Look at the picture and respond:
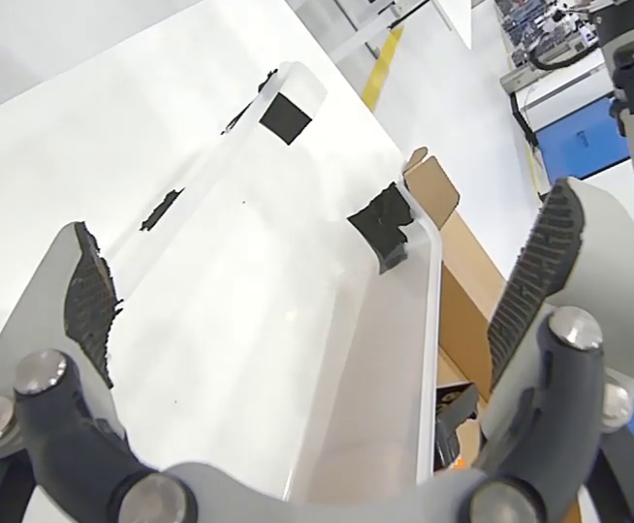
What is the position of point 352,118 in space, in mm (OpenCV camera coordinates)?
(39, -182, 580)

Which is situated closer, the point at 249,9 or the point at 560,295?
the point at 560,295

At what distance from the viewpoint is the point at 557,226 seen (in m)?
0.095

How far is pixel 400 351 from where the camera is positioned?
0.350 m

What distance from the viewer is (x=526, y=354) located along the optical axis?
83mm

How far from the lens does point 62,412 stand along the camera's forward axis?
7.2 cm

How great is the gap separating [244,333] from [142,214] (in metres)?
0.103

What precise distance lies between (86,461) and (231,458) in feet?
0.774

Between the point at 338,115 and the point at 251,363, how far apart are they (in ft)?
1.123

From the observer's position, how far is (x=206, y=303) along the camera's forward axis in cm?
31.1

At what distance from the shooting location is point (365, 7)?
9.680 ft

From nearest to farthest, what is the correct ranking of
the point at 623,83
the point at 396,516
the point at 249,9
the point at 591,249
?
the point at 396,516 < the point at 591,249 < the point at 623,83 < the point at 249,9

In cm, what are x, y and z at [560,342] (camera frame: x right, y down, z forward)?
(3.9, 1.3, 7.6)

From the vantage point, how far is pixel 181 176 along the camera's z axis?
330mm

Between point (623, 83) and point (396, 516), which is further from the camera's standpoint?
point (623, 83)

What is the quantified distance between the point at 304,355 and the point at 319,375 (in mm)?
20

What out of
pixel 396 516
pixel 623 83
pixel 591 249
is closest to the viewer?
pixel 396 516

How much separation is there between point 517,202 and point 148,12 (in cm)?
329.6

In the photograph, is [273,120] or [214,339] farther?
[273,120]

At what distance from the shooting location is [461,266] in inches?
19.96

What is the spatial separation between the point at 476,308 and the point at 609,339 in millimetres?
433

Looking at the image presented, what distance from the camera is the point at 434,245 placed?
386 mm

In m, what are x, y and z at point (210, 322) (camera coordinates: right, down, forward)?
(-0.071, 0.038, 0.308)
